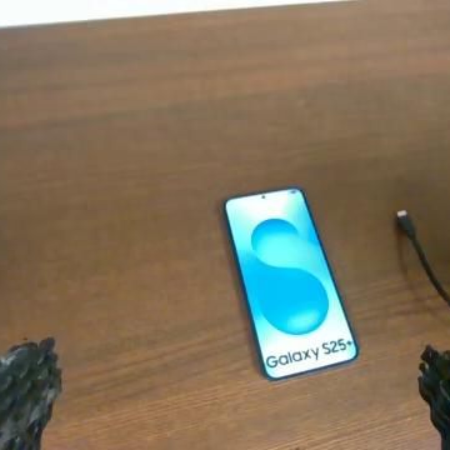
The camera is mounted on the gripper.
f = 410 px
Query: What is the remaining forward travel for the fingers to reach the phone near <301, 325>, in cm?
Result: Roughly 18 centimetres.
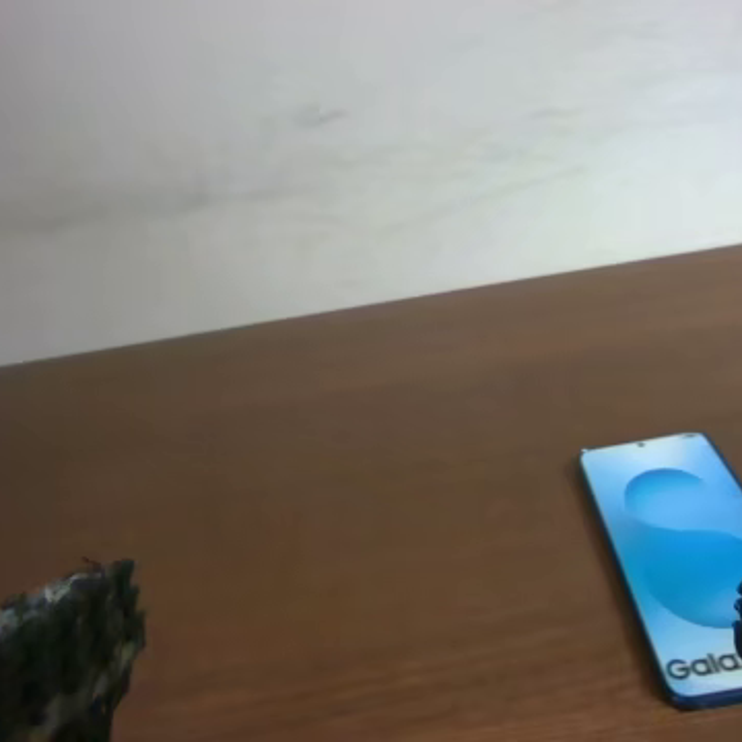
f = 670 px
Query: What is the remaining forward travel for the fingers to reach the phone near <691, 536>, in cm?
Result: Roughly 18 centimetres.
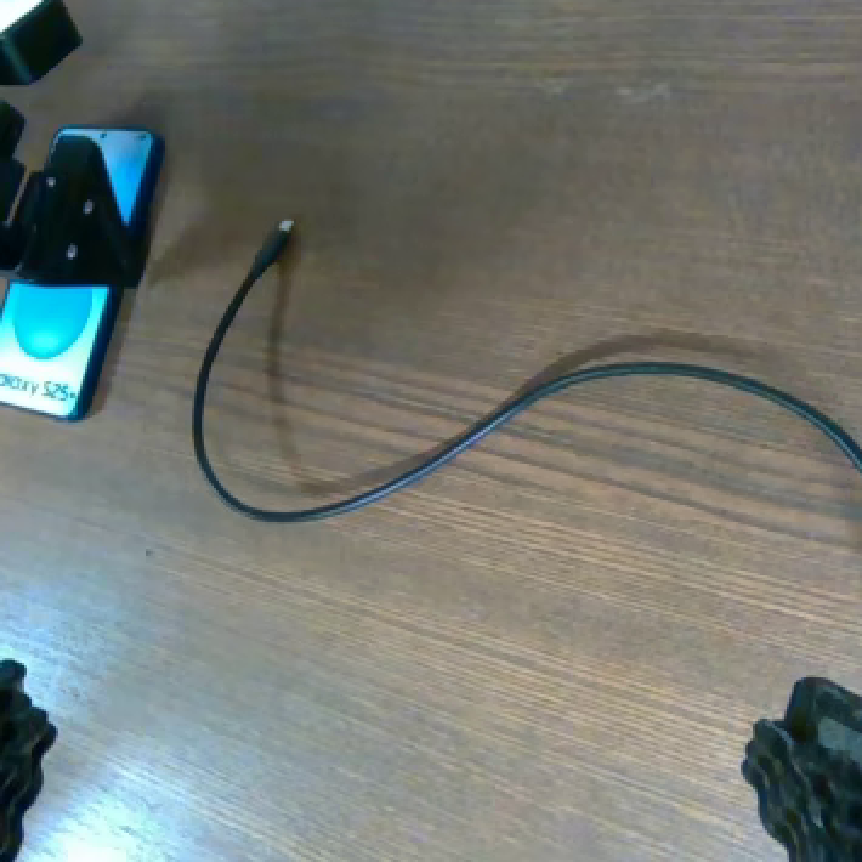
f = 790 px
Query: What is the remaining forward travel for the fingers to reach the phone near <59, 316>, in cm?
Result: Roughly 32 centimetres.
